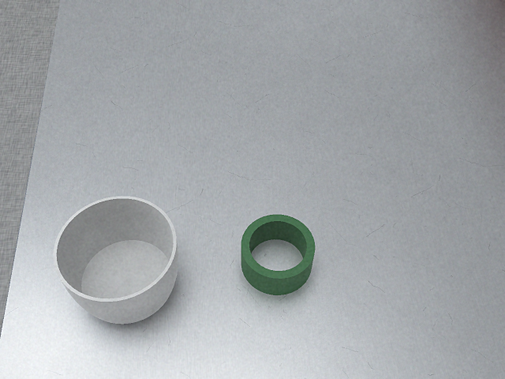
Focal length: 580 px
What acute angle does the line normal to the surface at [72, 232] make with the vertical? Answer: 88 deg.
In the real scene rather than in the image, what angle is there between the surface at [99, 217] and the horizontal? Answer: 87 deg.
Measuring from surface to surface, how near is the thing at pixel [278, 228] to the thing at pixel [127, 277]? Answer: 0.08m.
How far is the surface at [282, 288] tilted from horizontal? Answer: 90 deg.
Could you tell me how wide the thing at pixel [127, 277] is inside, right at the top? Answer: 0.14m.
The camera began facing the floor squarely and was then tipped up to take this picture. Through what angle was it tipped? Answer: 36 deg.
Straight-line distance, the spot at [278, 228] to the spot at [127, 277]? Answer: 0.22m.
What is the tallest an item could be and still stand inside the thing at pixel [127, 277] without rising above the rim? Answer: 0.09m.
